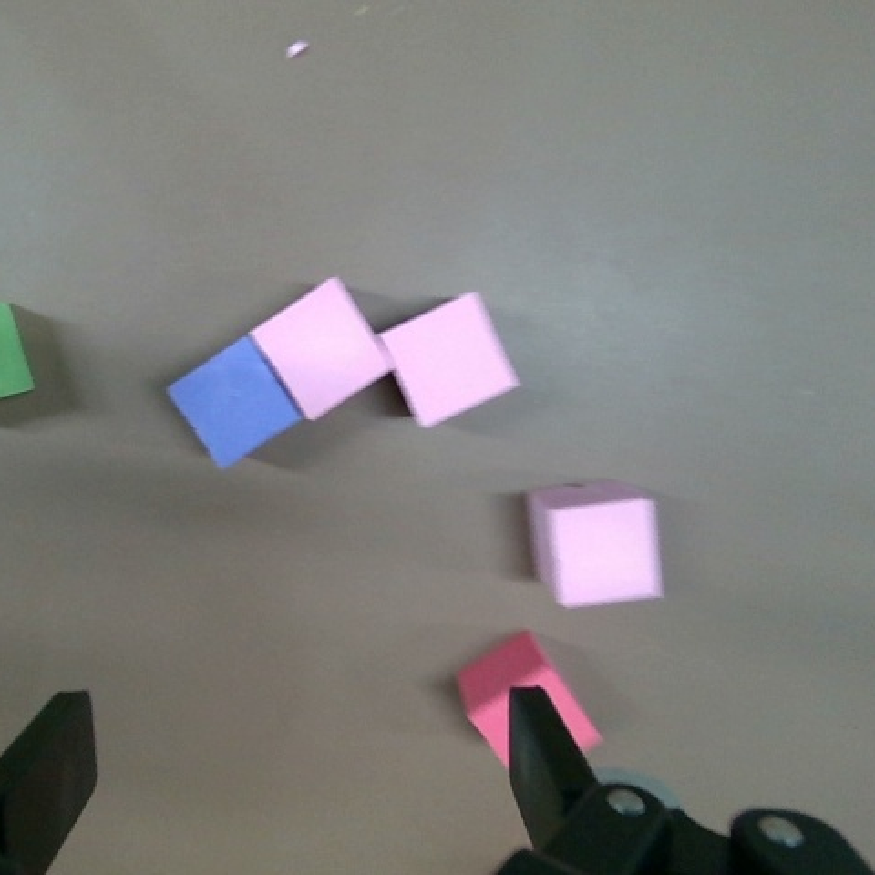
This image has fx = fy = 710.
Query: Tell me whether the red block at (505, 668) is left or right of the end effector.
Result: right
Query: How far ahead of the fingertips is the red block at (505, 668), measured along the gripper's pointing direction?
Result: about 0.283 m
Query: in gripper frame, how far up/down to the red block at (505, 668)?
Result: down: 0.123 m
